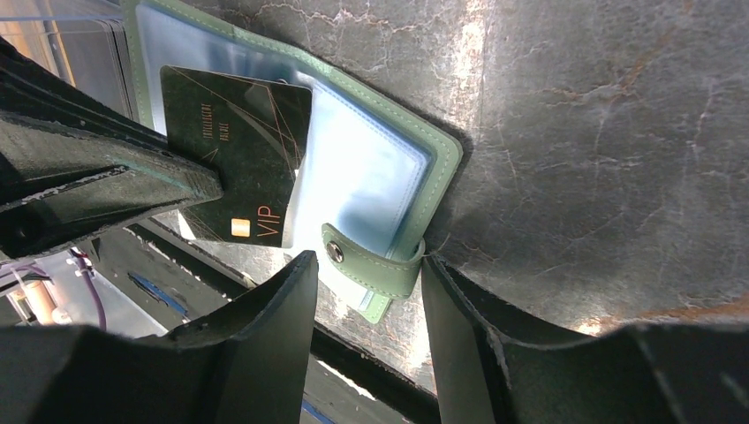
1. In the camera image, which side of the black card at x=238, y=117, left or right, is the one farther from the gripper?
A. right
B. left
B. left
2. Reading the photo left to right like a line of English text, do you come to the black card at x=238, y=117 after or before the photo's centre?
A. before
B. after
A. before
